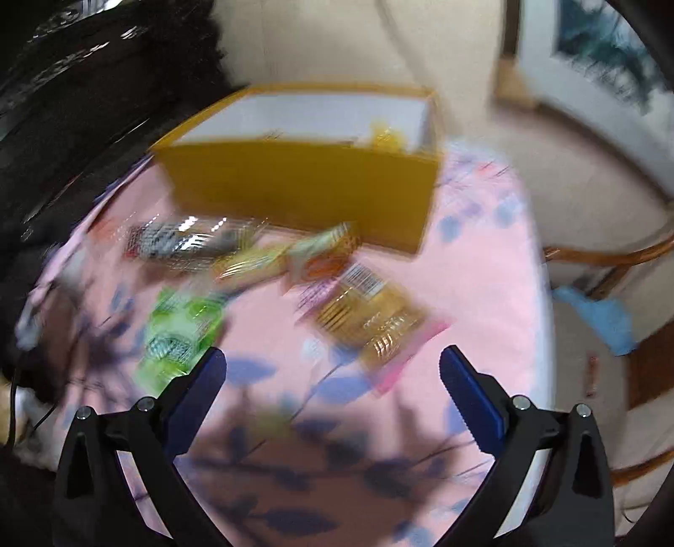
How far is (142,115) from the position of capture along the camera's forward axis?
36.3cm

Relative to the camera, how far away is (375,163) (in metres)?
0.183

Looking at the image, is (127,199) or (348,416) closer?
(348,416)

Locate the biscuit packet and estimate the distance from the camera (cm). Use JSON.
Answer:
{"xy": [367, 320], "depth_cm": 19.6}

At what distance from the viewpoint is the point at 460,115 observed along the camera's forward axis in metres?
0.411

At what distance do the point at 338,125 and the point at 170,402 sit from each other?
43.1 cm

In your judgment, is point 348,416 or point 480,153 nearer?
point 348,416

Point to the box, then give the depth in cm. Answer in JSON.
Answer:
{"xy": [303, 185], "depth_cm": 22.3}

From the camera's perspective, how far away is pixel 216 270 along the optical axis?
0.725ft

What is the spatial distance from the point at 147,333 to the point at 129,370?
0.062 meters

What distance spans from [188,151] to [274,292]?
179 millimetres

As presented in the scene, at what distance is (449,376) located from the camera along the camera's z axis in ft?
0.313

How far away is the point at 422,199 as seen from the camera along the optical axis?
0.643ft

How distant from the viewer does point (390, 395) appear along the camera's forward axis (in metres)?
0.182

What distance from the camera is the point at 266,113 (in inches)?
15.32

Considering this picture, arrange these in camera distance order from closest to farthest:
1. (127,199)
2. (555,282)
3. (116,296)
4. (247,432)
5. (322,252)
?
(247,432)
(322,252)
(116,296)
(127,199)
(555,282)

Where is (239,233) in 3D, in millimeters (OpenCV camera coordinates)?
(-99, -44, 257)

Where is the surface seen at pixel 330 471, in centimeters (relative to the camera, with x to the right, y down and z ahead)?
(-0.3, 14.3, 14.9)

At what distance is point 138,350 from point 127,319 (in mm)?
49
